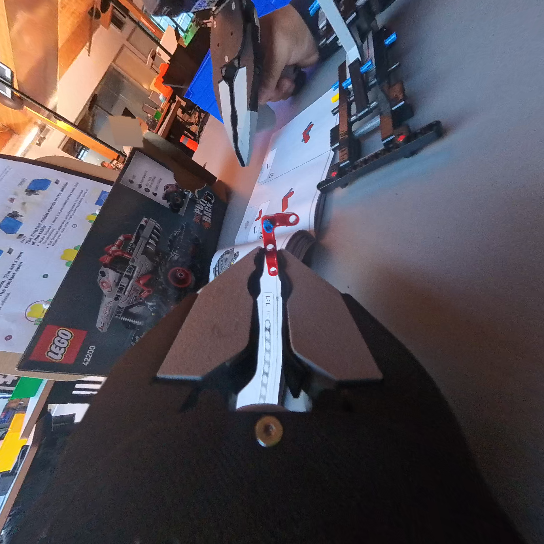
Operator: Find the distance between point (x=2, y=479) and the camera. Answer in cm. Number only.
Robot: 118.5
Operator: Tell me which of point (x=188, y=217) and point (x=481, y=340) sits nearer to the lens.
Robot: point (x=481, y=340)
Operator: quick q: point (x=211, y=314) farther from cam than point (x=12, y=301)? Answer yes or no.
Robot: no
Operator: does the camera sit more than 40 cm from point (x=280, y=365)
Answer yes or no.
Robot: no
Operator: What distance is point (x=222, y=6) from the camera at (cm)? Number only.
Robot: 24.9
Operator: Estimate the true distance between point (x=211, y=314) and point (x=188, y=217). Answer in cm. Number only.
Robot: 26.5
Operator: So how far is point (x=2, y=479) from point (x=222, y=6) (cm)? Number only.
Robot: 213.6
